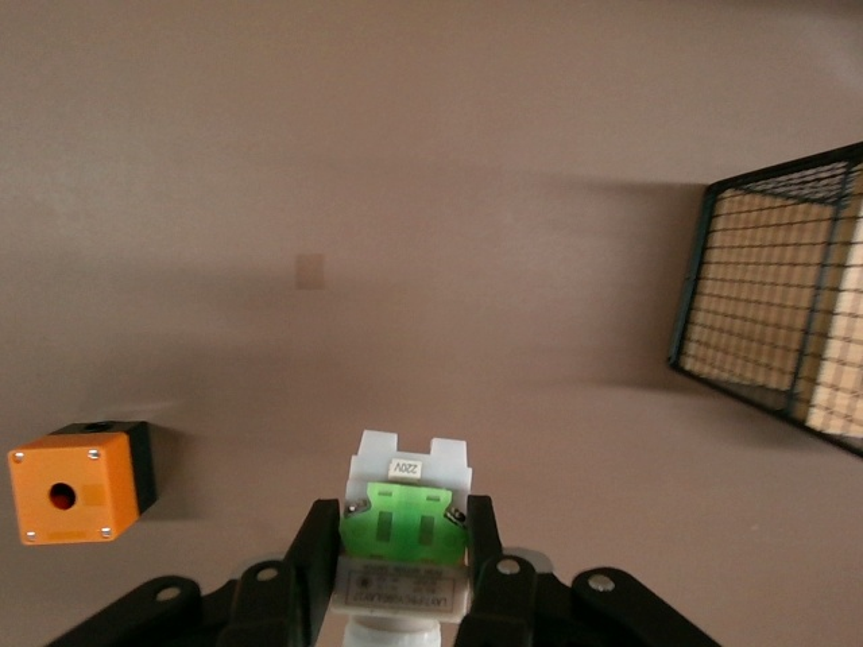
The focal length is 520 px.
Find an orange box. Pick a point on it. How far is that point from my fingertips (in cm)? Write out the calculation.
Where the fingertips would meet: at (403, 526), depth ≈ 16.4 cm
Orange box: at (76, 485), depth ≈ 39.3 cm
Forward = object depth - fingertip depth = 39.3 - 16.4 = 22.9 cm
Right of the fingertips ≈ -26.3 cm
Down from the fingertips ≈ 5.7 cm
Total distance = sqrt(forward^2 + right^2 + down^2) = sqrt(22.9^2 + (-26.3)^2 + 5.7^2) = 35.3 cm
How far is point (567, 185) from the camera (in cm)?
42.6
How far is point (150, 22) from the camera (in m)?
0.404
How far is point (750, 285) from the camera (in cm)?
39.1
